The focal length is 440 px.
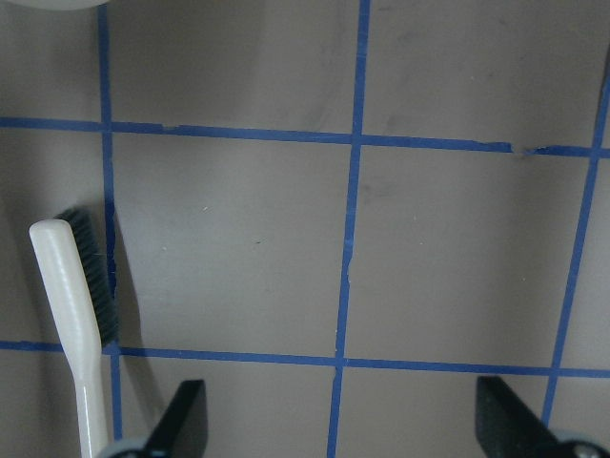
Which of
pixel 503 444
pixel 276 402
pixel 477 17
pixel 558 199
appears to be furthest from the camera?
pixel 276 402

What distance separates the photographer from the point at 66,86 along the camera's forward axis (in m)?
0.420

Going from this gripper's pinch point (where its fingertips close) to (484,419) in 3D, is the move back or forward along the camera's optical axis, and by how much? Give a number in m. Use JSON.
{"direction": "back", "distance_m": 0.021}

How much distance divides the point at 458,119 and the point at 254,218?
225mm

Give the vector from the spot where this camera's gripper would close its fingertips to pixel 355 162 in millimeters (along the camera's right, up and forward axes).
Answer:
(34, 123, 278)

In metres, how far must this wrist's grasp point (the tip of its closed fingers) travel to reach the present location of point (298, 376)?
0.342

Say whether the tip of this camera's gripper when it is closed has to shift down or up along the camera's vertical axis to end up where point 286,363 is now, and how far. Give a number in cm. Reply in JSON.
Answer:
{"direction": "down", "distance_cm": 9.0}

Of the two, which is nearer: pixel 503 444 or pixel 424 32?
pixel 503 444

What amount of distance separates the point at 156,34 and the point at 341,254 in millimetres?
277

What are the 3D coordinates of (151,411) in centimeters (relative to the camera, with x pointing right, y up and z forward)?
(-17.9, -20.8, 49.2)

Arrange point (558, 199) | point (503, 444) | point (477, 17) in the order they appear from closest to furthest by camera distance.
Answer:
point (503, 444), point (477, 17), point (558, 199)

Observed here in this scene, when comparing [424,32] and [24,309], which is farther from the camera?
[24,309]

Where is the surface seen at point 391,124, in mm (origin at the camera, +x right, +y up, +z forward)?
(79, 99, 430)

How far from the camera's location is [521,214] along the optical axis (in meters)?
0.448

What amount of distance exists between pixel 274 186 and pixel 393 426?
302 mm

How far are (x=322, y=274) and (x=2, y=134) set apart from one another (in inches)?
13.64

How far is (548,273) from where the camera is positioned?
461 mm

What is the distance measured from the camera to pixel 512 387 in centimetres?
48.8

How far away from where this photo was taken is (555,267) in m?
0.460

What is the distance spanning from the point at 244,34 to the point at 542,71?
28.6cm

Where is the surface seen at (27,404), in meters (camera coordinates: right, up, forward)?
(-0.318, -0.199, 0.490)

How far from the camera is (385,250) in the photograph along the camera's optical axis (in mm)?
455

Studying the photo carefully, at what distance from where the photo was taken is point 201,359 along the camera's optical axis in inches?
18.88

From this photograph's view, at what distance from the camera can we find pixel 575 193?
444 mm

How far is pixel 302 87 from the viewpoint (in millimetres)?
422

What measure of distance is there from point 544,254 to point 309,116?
28.1 centimetres

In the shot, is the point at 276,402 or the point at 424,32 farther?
the point at 276,402
